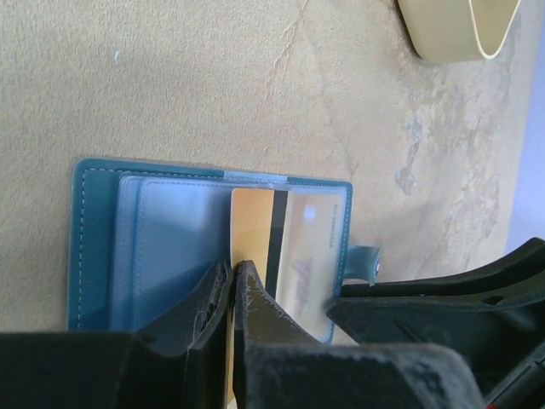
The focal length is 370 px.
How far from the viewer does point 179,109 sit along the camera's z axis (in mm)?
137

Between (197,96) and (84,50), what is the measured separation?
0.043 metres

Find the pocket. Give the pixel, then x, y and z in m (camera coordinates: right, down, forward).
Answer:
(169, 247), at (-0.041, 0.017, 0.144)

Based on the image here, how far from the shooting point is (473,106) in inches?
14.27

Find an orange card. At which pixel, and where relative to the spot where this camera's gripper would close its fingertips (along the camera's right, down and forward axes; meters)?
(252,225), offset (0.006, -0.017, 0.014)

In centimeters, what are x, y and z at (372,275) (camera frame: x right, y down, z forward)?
(6.0, 4.3, 22.5)

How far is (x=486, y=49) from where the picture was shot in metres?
0.254

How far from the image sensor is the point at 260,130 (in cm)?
16.8

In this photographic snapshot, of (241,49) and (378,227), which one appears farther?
(378,227)

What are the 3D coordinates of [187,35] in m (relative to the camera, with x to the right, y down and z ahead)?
(-0.032, -0.063, 0.135)

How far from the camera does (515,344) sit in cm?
17.2

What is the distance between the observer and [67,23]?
106 mm

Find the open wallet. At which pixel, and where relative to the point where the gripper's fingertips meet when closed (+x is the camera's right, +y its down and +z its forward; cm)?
(96,247), offset (-4.6, -1.1, -2.4)

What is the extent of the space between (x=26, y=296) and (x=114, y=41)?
86mm

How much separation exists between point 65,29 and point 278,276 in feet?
0.435

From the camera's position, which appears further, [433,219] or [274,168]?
[433,219]

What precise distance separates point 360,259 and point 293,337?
0.161m

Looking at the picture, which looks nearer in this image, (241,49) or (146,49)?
(146,49)

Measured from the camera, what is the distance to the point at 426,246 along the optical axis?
1.086ft

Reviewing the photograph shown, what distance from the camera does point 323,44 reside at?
19.1 cm
